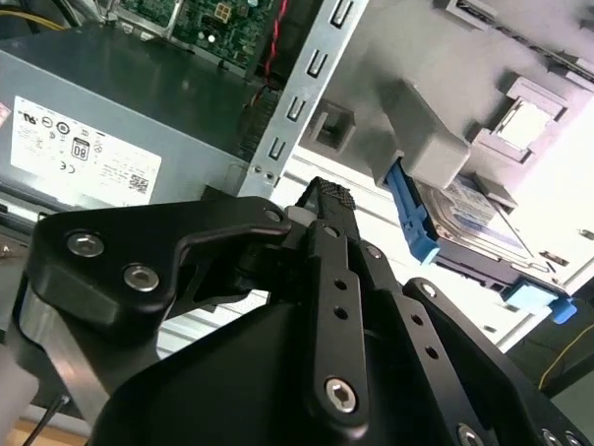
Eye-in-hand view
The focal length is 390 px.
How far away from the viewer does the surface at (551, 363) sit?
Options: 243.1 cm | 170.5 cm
170.5 cm

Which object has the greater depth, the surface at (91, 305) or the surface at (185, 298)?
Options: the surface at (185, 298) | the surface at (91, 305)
the surface at (185, 298)

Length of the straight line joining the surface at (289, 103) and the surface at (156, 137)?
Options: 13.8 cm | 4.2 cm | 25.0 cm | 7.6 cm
7.6 cm

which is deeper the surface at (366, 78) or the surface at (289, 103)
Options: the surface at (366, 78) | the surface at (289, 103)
the surface at (366, 78)

